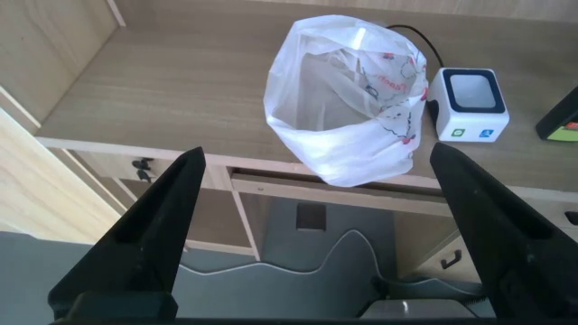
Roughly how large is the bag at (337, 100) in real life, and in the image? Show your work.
Physical size ≈ 24.4 cm
Opposite edges: (267, 87), (421, 116)
Size in pixels = sqrt((421 - 267)^2 + (116 - 87)^2) = 157 px
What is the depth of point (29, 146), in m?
0.528
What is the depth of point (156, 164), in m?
0.520
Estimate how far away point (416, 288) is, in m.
1.017
